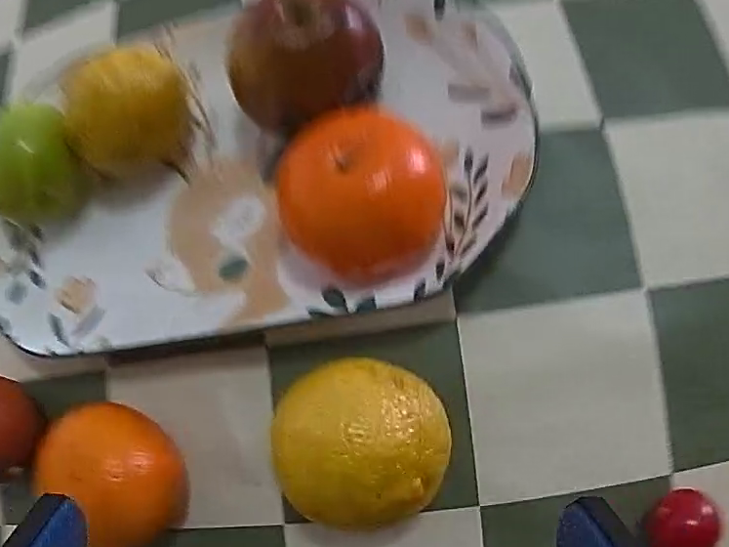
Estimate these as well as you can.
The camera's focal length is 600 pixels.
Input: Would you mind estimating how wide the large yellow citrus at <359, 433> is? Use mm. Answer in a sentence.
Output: Measured across, the large yellow citrus at <359, 433> comes to 58 mm.
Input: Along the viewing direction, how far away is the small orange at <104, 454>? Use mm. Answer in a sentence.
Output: Along the camera's viewing axis, the small orange at <104, 454> is 212 mm out.
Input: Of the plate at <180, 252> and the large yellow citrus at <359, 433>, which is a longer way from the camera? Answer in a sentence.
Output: Between the plate at <180, 252> and the large yellow citrus at <359, 433>, the object deeper in the scene is the plate.
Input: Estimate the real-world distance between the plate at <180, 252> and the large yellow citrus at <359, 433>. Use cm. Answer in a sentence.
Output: A straight line from the plate at <180, 252> to the large yellow citrus at <359, 433> would be 12.5 cm long.
